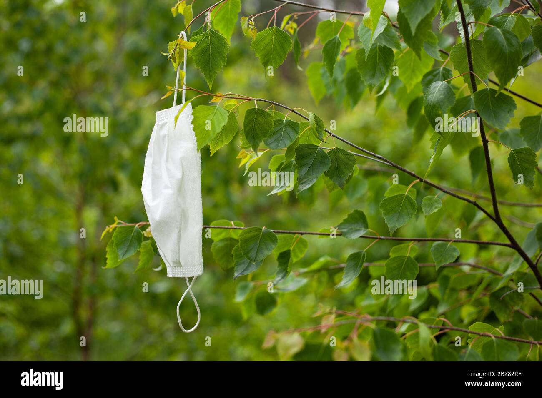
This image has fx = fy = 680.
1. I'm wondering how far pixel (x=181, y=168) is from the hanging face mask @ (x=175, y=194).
2.8 cm.
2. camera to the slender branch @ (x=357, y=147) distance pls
68.9 cm.
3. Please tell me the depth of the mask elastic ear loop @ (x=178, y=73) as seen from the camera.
69.3 cm.
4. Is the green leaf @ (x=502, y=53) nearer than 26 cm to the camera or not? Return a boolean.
False
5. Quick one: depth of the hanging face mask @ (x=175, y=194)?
72.7 cm.
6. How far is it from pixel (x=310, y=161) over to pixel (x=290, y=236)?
15.4 cm.
